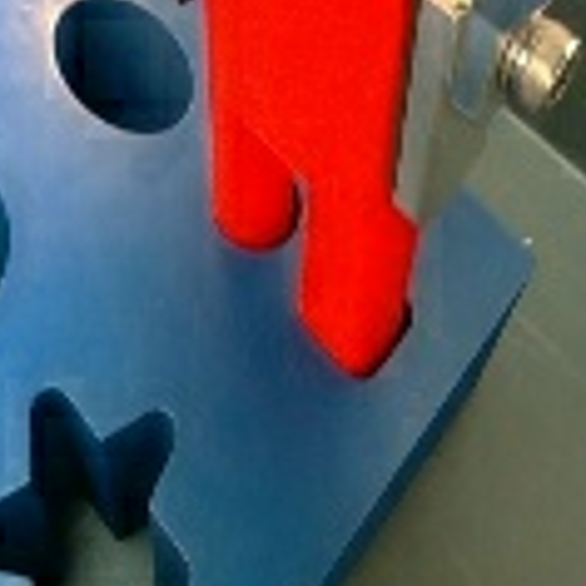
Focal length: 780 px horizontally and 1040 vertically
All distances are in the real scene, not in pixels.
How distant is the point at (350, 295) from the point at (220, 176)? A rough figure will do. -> The real-world distance between the point at (220, 176) and the point at (350, 295) is approximately 4 cm.
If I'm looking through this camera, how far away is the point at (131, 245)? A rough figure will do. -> The distance from the camera to the point at (131, 245) is 18 cm.
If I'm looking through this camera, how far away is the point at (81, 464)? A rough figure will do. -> The z-distance from the camera to the point at (81, 464) is 19 cm.
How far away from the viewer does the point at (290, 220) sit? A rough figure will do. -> Relative to the camera, the point at (290, 220) sits at a depth of 19 cm.
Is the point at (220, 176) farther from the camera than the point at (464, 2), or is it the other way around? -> Checking the point at (220, 176) against the point at (464, 2), the farther from the camera turns out to be the point at (220, 176).
